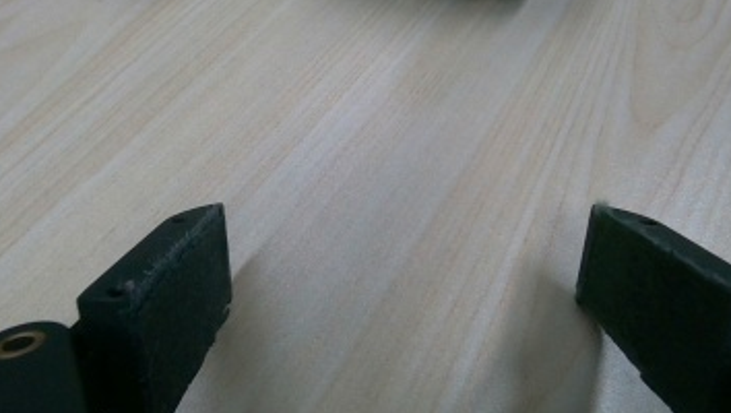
**What depth does the camera see the spot at pixel (133, 168) at?
[A] 0.192 m [B] 0.119 m**
B

**What depth does the camera see the spot at pixel (403, 186) at?
[A] 0.034 m [B] 0.063 m [C] 0.216 m [D] 0.117 m**
D

**What depth does the camera see the spot at pixel (473, 370) at?
[A] 0.046 m [B] 0.096 m**
B

**What depth does the camera see the spot at pixel (494, 58) at?
[A] 0.297 m [B] 0.138 m [C] 0.064 m**
B

**What depth does the camera see the spot at pixel (114, 221) at?
[A] 0.035 m [B] 0.052 m [C] 0.112 m [D] 0.076 m**
C

